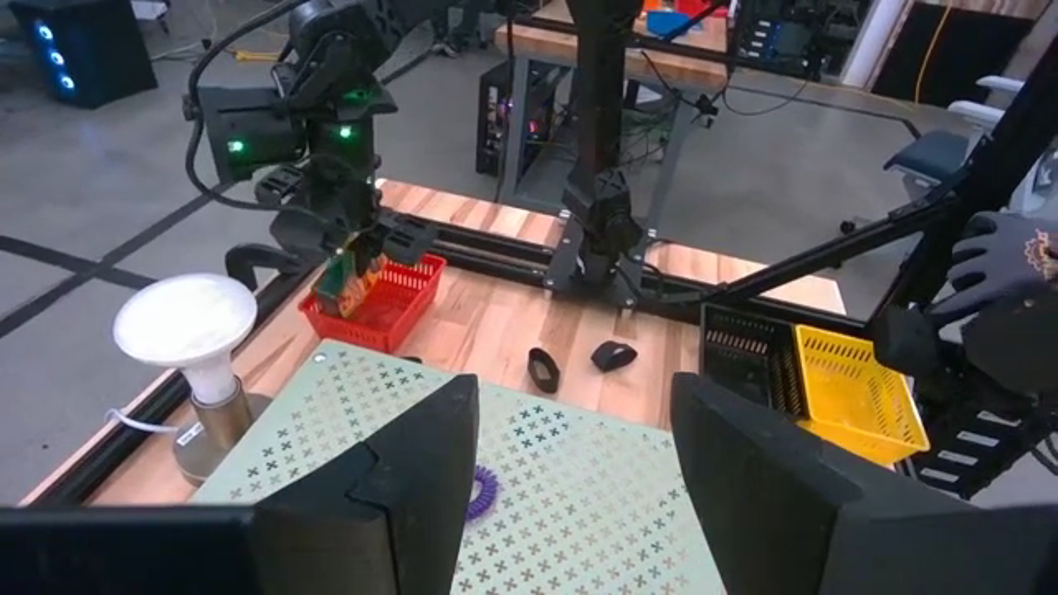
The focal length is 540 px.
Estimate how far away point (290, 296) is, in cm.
66.8
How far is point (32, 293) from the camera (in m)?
1.80
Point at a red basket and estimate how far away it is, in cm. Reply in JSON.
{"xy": [376, 329], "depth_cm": 57.1}
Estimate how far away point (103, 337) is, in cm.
168.2
